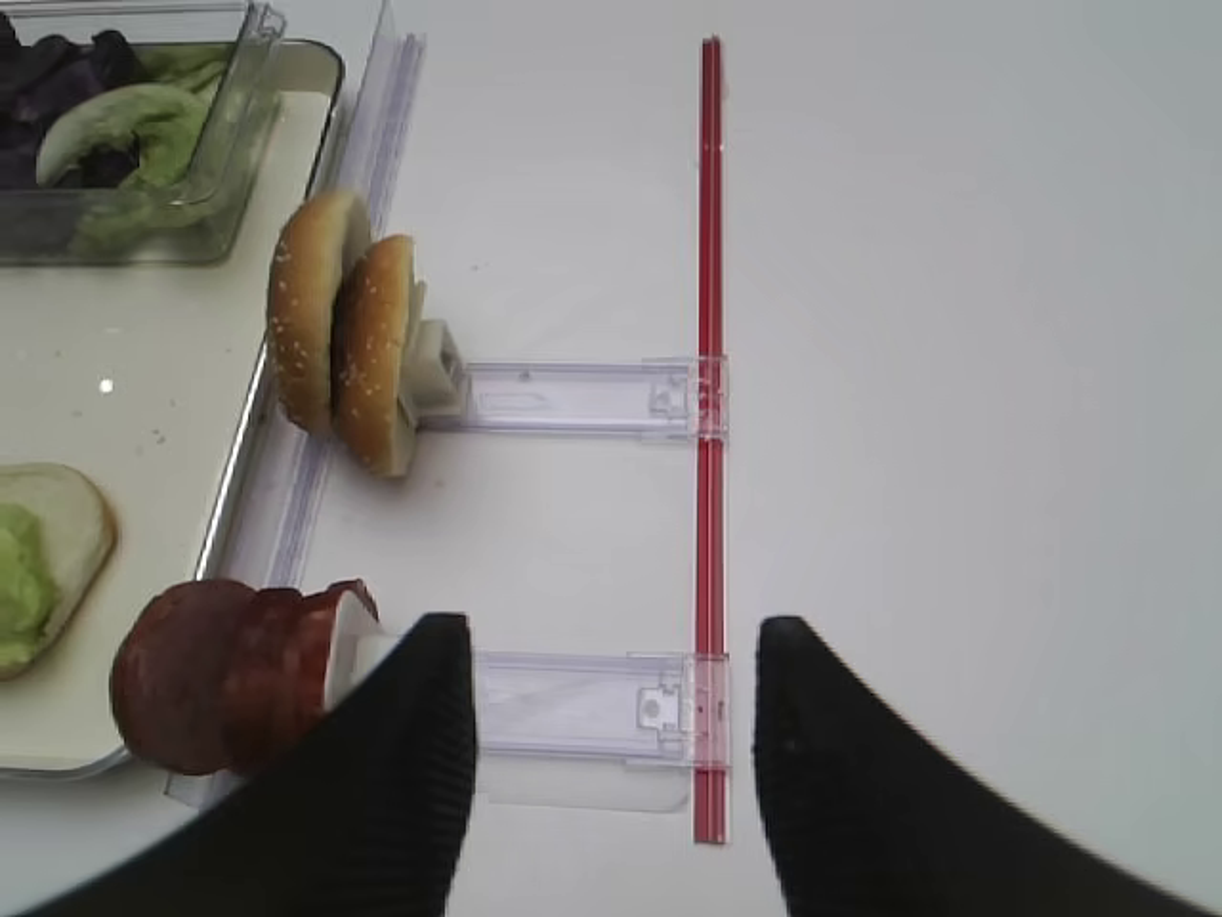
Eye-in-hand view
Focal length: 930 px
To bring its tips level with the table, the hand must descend 21.4 centimeters.
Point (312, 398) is 6.1 centimeters above the table.
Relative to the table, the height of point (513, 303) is 0.0 centimeters.
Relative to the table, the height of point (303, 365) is 7.5 centimeters.
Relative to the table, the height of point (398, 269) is 8.0 centimeters.
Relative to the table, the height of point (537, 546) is 0.0 centimeters.
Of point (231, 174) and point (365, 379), point (365, 379) is higher.
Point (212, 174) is 3.3 centimeters above the table.
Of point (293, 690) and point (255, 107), point (293, 690) is higher.
